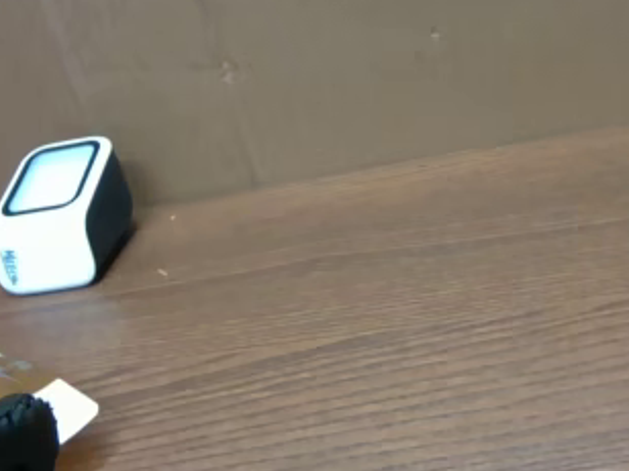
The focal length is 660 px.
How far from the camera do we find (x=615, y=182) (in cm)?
49.5

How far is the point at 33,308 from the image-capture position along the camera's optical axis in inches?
21.89

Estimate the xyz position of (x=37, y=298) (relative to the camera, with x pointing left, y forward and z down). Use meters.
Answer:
(0.224, 0.568, 0.050)

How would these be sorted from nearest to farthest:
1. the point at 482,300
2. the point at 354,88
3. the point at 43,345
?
the point at 482,300, the point at 43,345, the point at 354,88

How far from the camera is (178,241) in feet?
1.952

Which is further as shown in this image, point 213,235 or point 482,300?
point 213,235

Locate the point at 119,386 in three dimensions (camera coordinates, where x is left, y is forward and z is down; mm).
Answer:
(121, 436, 94)

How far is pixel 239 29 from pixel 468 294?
0.324 metres

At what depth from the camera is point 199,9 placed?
585mm

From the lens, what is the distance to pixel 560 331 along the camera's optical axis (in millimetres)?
370

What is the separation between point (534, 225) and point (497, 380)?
16.0 centimetres

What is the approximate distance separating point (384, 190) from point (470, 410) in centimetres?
27.7

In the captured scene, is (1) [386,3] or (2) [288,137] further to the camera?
(2) [288,137]

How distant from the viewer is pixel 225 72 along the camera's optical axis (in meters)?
0.612

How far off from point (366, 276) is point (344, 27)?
23.7cm

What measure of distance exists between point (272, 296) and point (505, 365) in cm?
18.2

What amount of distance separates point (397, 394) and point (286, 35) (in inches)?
13.91

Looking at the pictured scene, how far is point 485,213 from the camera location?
508 mm

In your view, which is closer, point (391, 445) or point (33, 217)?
point (391, 445)

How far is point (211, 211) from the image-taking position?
25.01 inches

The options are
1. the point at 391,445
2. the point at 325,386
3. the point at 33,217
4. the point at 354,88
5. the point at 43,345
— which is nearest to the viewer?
the point at 391,445

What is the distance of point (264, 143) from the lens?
0.643 metres

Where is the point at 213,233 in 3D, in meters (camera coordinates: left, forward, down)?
(0.087, 0.594, -0.003)
